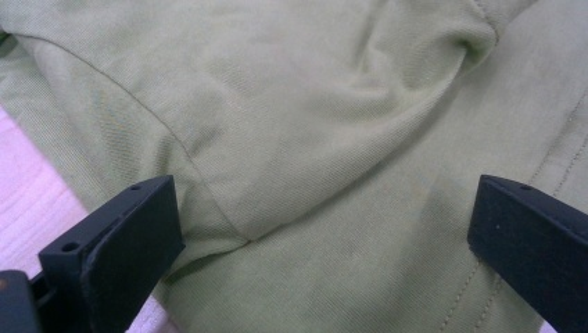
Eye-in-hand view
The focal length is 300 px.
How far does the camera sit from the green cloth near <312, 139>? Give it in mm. 115
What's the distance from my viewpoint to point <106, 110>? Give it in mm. 113
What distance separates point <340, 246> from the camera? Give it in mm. 97
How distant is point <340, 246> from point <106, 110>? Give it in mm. 100
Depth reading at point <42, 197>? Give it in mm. 106
